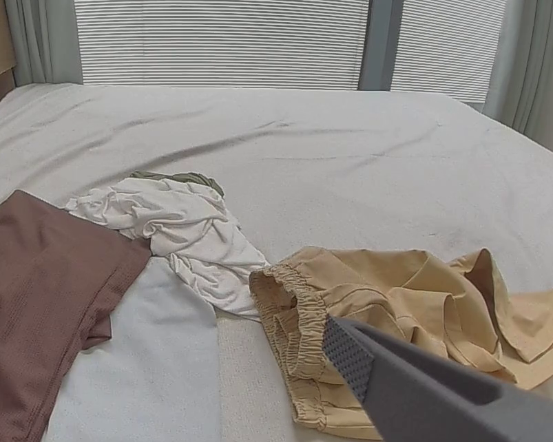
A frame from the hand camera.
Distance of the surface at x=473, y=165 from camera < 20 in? No.
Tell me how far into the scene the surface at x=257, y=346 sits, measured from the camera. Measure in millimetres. 421 mm.
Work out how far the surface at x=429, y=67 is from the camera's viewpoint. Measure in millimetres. 1697 mm.
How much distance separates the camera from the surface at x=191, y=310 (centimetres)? 42.6 cm.
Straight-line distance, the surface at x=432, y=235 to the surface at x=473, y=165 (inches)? 16.8 in.
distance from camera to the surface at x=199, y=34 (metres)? 1.323 m.
